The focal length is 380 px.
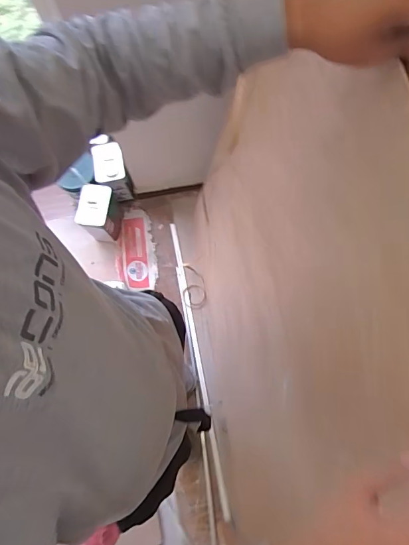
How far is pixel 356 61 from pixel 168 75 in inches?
7.55

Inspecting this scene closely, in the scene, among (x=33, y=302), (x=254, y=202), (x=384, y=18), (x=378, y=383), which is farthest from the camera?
(x=378, y=383)

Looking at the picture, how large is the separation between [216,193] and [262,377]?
690 mm

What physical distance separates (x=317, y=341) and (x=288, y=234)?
62.1 cm

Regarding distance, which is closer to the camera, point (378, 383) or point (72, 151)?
point (72, 151)

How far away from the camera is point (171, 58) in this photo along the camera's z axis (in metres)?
0.381

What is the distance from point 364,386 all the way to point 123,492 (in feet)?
3.392

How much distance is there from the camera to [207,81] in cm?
41.2

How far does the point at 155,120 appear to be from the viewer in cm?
112.7

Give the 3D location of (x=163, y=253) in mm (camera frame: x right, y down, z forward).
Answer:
(-166, -77, 1534)

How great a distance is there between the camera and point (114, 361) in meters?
0.375

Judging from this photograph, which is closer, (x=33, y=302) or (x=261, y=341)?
(x=33, y=302)

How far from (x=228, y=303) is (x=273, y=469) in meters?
0.585

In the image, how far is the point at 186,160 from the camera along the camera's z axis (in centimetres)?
129.8

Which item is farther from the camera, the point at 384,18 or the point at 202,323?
the point at 202,323

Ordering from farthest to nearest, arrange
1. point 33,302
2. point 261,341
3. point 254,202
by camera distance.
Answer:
1. point 261,341
2. point 254,202
3. point 33,302

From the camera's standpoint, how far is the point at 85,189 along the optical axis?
4.456 feet

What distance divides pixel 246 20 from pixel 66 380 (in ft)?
1.221

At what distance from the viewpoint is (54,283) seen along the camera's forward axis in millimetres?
319

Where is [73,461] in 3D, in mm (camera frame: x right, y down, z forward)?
(-111, 160, 318)

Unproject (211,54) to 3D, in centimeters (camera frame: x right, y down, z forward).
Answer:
(0.7, -21.5, 37.1)

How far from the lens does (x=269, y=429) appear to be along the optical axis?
4.348ft

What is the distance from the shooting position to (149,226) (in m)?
1.541
